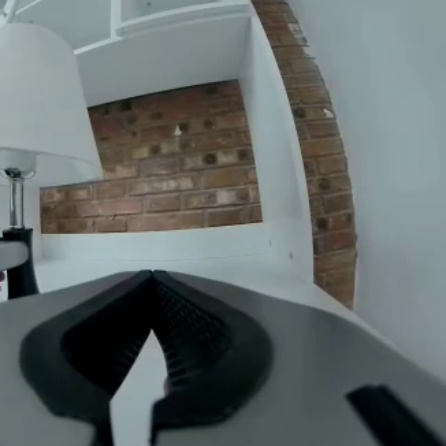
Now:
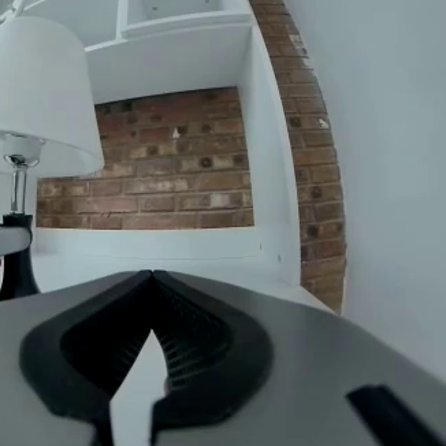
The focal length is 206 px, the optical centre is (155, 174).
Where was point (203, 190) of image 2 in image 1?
[208, 188]
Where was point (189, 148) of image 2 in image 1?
[192, 145]
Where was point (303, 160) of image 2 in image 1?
[309, 152]
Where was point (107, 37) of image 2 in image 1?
[101, 36]
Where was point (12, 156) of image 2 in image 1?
[7, 170]
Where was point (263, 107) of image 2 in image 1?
[267, 100]
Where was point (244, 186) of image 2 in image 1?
[250, 181]
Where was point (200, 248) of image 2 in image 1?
[208, 247]
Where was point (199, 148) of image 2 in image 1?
[202, 144]
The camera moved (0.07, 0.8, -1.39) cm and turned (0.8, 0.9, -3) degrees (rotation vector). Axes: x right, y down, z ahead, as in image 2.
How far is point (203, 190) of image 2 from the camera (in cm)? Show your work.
Same point in image 1: (208, 188)
Lens distortion: small
Without the rotation = (208, 188) rotated by (-0.8, -0.9, 3) degrees = (204, 193)
Parallax in y = 193 − 190 = 3 px, too small to triangulate
Depth ≈ 62.3 cm
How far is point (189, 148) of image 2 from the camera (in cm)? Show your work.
Same point in image 1: (192, 145)
Lens distortion: small
Without the rotation = (192, 145) rotated by (-0.8, -0.9, 3) degrees = (190, 150)
Parallax in y = 150 − 148 = 2 px, too small to triangulate
Depth ≈ 65.3 cm
